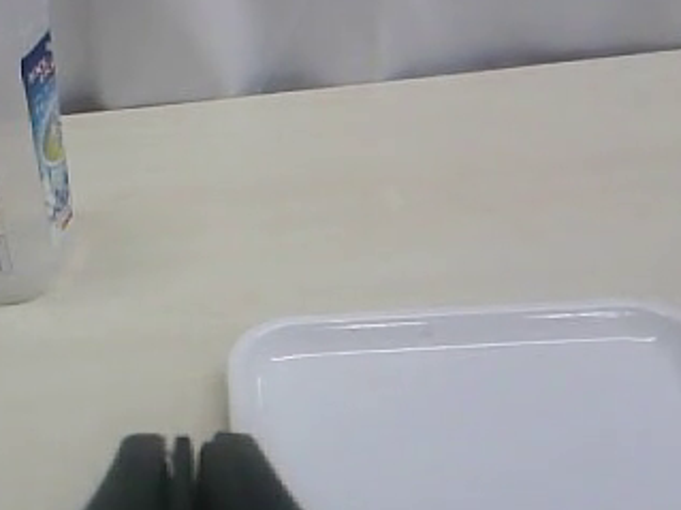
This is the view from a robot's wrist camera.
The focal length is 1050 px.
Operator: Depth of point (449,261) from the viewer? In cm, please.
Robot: Approx. 51.6 centimeters.
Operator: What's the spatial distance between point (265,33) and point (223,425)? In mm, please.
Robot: Approx. 335 millimeters.
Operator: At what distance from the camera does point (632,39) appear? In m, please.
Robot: Approx. 0.732 meters.
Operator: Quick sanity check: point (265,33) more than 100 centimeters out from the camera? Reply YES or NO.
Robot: NO.
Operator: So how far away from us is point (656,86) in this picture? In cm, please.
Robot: Approx. 68.6 centimeters.
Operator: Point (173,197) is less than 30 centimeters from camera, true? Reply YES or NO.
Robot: NO.
